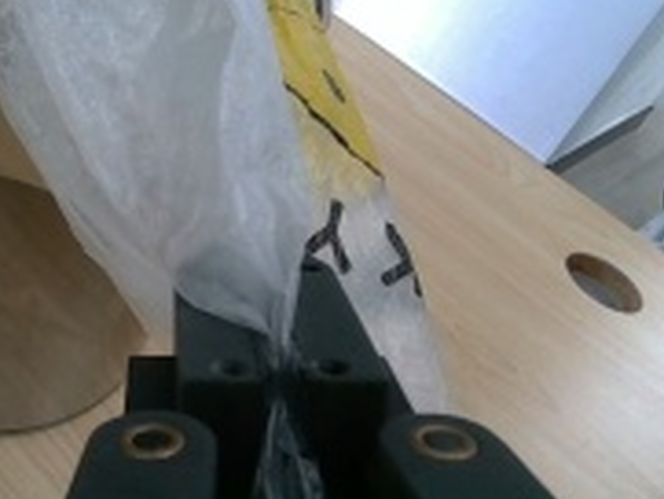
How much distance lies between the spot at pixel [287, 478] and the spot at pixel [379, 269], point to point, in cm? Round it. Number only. 6
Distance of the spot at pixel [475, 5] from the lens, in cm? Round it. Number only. 190
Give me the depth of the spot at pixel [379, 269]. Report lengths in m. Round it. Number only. 0.14
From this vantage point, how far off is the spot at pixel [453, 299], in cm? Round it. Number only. 44
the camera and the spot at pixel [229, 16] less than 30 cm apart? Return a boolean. true
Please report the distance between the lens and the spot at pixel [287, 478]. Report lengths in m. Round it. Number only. 0.08
